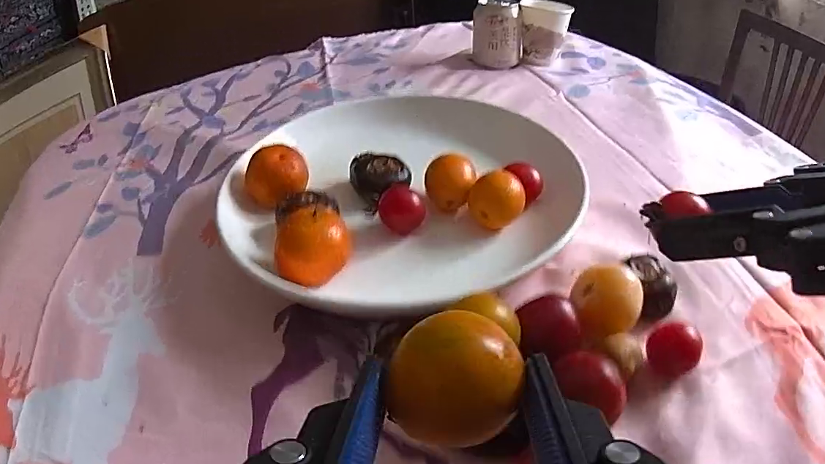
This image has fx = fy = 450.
Q: If the paper cup were pushed a little toward the left edge of the frame, would it get farther from the centre?
A: no
Q: To approach the tomato at (684, 203), should a gripper at the image's centre head left or right in the picture?
A: right
Q: A robot must accept the correct claim about distance to the camera. Which does it accept: the paper cup is nearer or the large orange fruit at (454, 376) is nearer?
A: the large orange fruit is nearer
Q: To shrink the gap between the large orange fruit at (454, 376) and the tomato at (684, 203), which way in the picture should the large orange fruit at (454, 376) be slid, left or right?
A: right
Q: Sweeping upward from the bottom border of the picture, would the tomato at (684, 203) be reached before the paper cup?
A: yes
Q: If I tell someone to run a cable straight from the camera to one object, which needs more cable, the paper cup or the tomato at (684, 203)?
A: the paper cup
